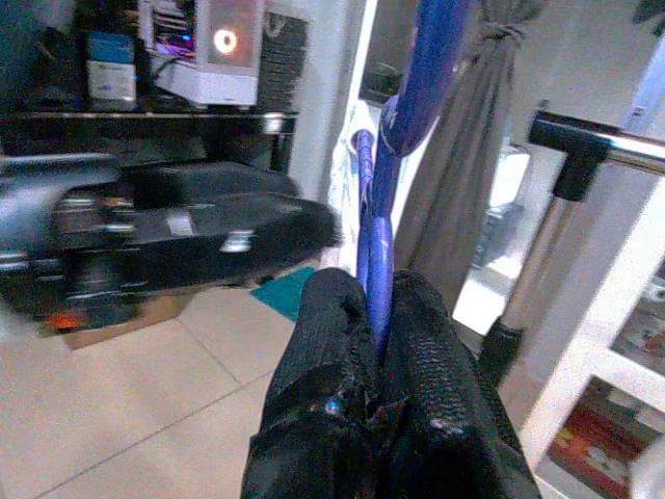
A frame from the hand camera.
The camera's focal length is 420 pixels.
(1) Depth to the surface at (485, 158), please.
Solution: 1107 mm.
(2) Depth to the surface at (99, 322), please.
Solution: 126 mm.
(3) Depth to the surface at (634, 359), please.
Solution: 812 mm.
